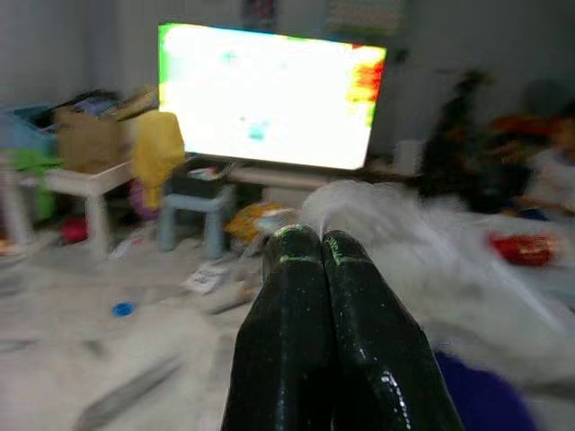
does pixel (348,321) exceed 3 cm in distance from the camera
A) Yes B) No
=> A
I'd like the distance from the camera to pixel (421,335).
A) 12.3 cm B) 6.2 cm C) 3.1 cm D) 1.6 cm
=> B
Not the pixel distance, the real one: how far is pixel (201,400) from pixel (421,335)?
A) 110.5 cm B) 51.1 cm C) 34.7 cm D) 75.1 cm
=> A
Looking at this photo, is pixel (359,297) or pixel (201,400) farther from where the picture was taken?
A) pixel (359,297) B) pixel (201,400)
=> B
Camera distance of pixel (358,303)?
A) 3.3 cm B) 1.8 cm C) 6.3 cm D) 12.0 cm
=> C
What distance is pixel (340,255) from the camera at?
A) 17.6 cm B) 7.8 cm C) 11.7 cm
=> B
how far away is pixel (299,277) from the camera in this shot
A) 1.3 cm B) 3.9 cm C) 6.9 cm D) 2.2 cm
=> C
